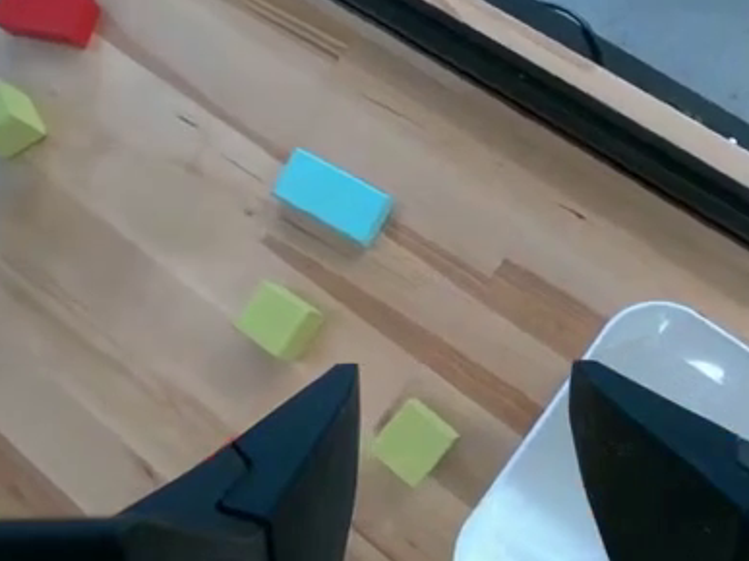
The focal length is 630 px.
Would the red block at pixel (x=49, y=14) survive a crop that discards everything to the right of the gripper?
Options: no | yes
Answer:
yes
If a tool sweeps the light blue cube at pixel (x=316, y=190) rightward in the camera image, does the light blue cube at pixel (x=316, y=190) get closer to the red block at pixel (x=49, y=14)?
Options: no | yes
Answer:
no
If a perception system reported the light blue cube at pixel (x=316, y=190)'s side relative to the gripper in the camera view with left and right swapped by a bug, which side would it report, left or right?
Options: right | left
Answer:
right
